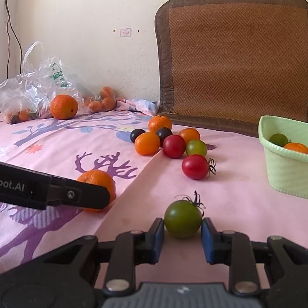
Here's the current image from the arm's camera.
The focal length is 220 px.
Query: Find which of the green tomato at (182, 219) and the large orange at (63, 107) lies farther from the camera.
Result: the large orange
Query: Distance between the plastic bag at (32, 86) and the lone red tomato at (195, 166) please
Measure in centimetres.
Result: 54.3 cm
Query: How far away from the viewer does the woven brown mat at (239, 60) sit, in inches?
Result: 16.6 in
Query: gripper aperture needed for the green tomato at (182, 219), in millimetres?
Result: 26 mm
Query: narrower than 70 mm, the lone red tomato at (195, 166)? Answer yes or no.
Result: yes
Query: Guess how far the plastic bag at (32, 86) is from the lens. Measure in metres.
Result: 0.467 m
